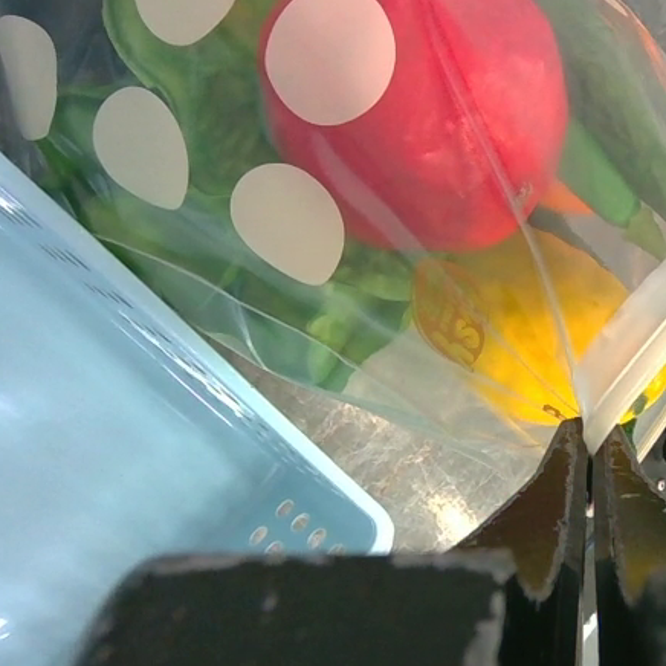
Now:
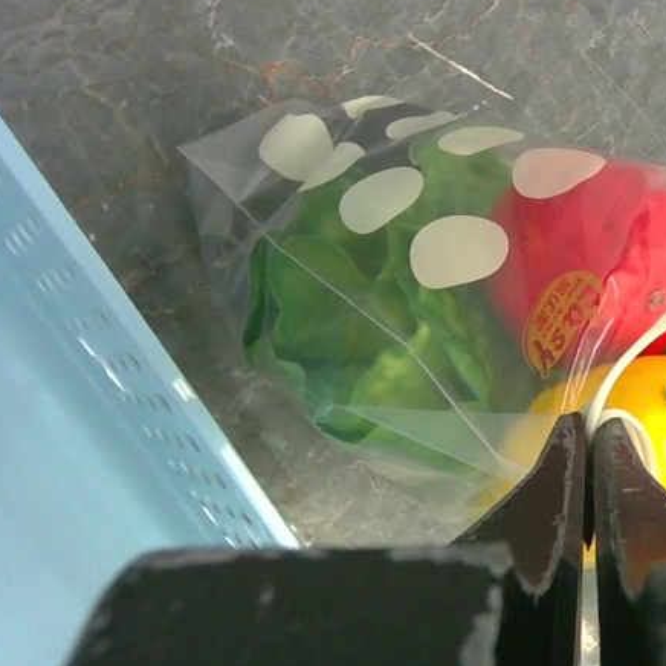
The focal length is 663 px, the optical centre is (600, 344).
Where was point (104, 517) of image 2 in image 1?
out of view
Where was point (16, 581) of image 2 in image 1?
out of view
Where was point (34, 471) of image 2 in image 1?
out of view
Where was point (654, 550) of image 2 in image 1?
on the gripper
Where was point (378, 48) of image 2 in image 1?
out of view
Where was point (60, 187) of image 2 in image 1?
out of view
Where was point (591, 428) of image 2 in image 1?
moved
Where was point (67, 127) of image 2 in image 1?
out of view
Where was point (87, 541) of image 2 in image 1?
out of view
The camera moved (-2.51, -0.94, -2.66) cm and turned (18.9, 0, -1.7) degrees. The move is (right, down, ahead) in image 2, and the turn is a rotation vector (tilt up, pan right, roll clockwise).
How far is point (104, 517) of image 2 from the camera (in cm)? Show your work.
In image 1: out of view, so can't triangulate
Depth ≈ 24.4 cm
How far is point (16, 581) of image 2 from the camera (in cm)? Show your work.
In image 1: out of view, so can't triangulate
Depth ≈ 22.6 cm
